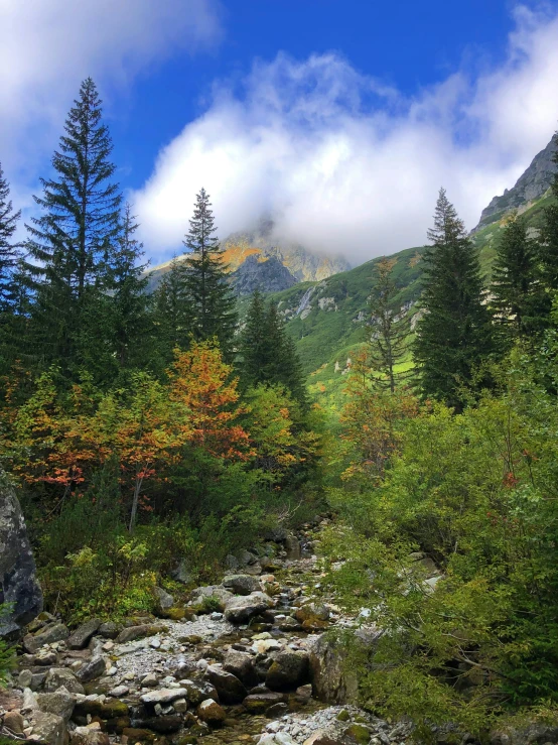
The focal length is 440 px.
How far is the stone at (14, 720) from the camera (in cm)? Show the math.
Endpoints: (15, 711), (15, 733)
Real size ≈ 27.0 cm
Size in pixels = 733 - 711 = 22 px
Distance from the camera = focal length × real size / size in pixels = 440 × 27.0 / 22 = 540.0 cm
